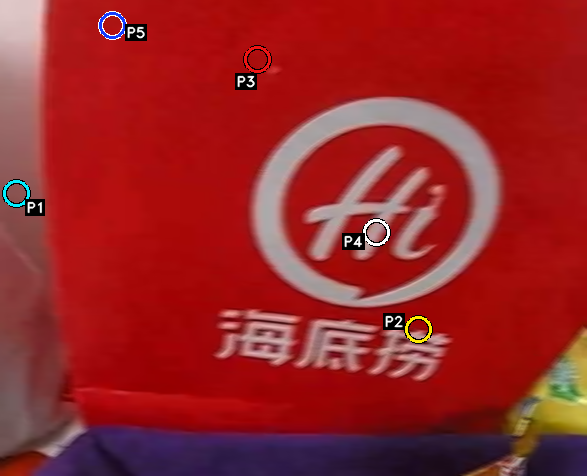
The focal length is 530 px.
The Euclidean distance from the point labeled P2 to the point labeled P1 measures 0.229 meters.
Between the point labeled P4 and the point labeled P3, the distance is 0.074 meters.
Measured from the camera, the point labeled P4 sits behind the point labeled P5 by 0.049 meters.
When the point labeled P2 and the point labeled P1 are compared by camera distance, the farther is the point labeled P1.
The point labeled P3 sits 0.146 meters from the camera.
